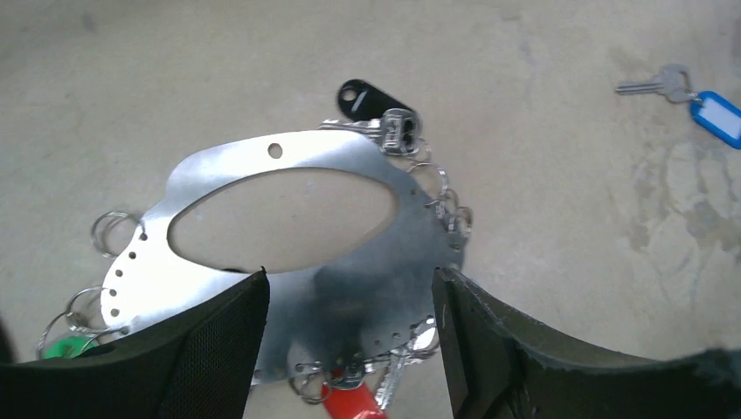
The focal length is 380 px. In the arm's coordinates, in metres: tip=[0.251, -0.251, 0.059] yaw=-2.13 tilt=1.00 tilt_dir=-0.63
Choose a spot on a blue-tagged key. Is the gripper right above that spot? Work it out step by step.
Blue-tagged key: at (714, 113)
Spot straight below the gripper: (350, 273)
Gap right in the image ≈ 0.226 m
Gap up in the image ≈ 0.099 m
Image right, in the arm's axes = (cos(yaw), sin(yaw)) = (cos(-2.13), sin(-2.13)) = (-0.531, -0.848)
Image up, in the arm's axes = (-sin(yaw), cos(yaw)) = (0.848, -0.531)
Move = gap right · image right + gap up · image up = 0.226 · (-0.531, -0.848) + 0.099 · (0.848, -0.531) = (-0.036, -0.244) m
Goal = tip + move = (0.251, -0.251) + (-0.036, -0.244) = (0.215, -0.495) m
Length of the move = √((-0.036)² + (-0.244)²) = 0.247 m
Lined up (within 0.02 m)? 0.247 ≥ 0.02, so no
